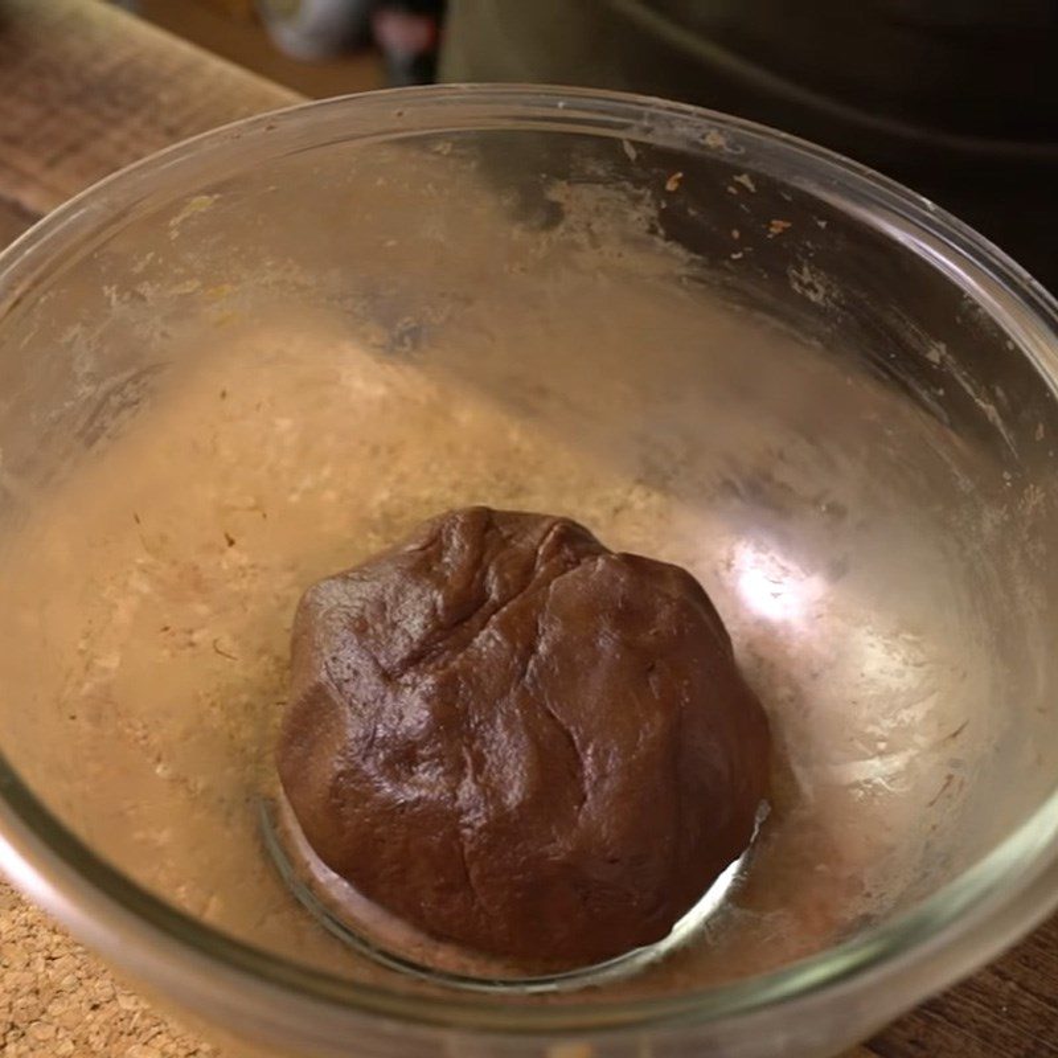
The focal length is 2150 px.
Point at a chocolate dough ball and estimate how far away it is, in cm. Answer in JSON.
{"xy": [520, 737], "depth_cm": 47.2}
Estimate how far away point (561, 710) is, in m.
0.477
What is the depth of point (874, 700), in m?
0.518
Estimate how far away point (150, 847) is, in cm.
46.7
